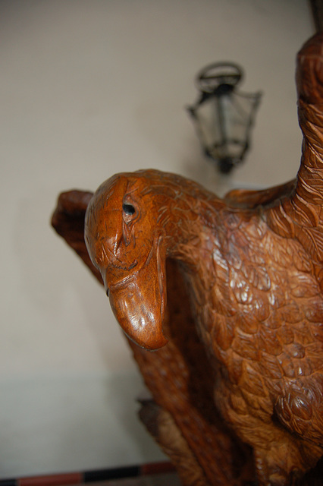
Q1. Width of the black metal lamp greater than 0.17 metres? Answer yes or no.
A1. Yes

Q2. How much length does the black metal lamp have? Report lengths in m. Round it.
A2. It's about 0.5 metres long.

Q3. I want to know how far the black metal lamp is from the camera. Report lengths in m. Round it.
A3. The camera is 2.7 metres from the black metal lamp.

